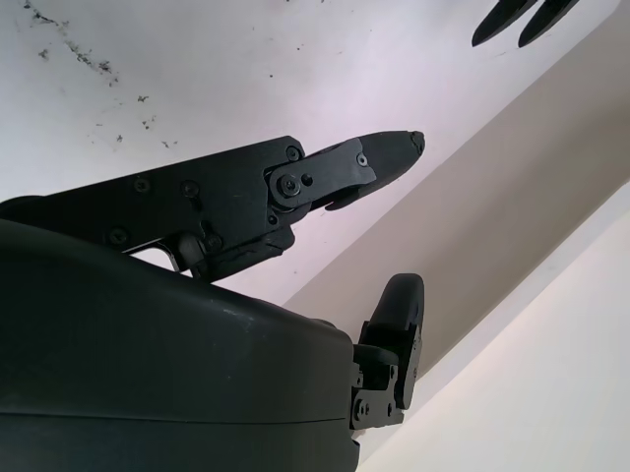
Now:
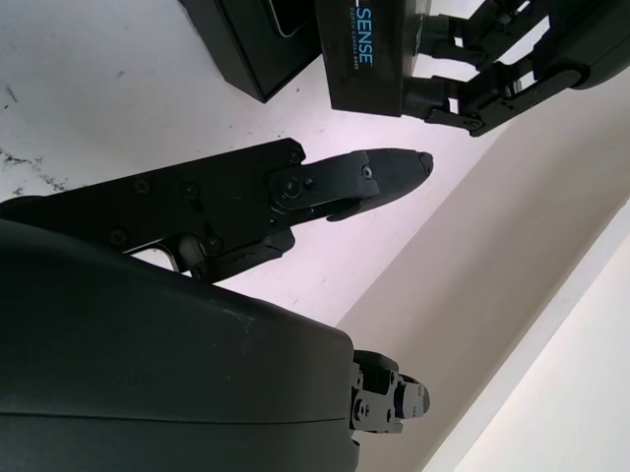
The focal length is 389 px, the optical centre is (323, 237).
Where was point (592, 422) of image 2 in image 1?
[555, 382]
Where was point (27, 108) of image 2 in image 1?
out of view
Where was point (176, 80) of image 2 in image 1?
out of view
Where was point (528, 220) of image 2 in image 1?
[530, 188]
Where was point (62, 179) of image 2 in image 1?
[86, 49]
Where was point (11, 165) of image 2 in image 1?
[37, 23]
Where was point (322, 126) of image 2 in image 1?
[341, 48]
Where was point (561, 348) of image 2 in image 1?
[540, 312]
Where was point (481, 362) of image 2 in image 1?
[463, 317]
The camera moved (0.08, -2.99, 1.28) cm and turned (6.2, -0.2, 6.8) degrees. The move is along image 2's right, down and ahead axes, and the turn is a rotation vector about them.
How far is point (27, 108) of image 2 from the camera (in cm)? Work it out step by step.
Same point in image 1: out of view, so can't triangulate
Estimated depth ≈ 16.1 cm
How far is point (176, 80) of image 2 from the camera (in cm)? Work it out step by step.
Same point in image 1: out of view, so can't triangulate
Estimated depth ≈ 20.2 cm
